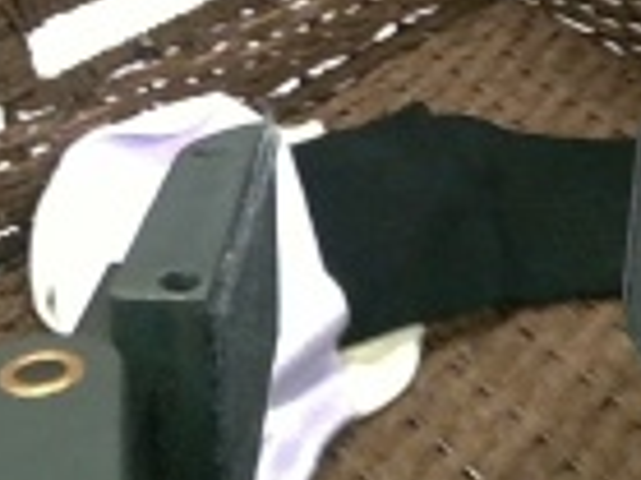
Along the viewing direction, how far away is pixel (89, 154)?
13.0 inches
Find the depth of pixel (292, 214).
12.7 inches
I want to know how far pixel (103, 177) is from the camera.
13.0 inches
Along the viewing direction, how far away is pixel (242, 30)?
14.0 inches
